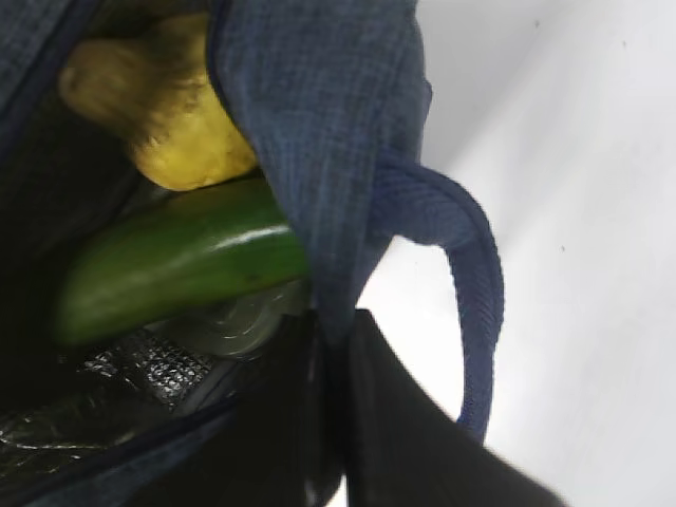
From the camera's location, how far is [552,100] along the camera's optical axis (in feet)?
0.99

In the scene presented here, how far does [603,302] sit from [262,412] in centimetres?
28.3

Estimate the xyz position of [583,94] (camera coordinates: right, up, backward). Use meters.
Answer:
(0.139, 0.080, -0.299)

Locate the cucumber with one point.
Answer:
(181, 264)

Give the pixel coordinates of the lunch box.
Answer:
[227, 317]

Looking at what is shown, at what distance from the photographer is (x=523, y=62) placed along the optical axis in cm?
30.2

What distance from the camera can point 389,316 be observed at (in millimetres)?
321

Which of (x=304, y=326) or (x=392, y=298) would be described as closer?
(x=304, y=326)

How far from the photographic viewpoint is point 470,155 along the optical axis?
1.012ft

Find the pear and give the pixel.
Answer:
(173, 116)

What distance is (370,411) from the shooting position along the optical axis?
0.08 meters

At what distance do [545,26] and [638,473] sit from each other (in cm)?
26.9

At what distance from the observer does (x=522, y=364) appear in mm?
314

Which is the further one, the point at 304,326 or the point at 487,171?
the point at 487,171

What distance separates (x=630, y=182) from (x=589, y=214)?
28 millimetres

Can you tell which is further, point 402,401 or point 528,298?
point 528,298

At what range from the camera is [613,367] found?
1.011ft

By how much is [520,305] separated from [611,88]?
0.442ft

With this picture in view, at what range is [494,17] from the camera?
0.30 meters

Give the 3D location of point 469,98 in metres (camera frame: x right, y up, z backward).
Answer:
(0.076, 0.080, -0.306)
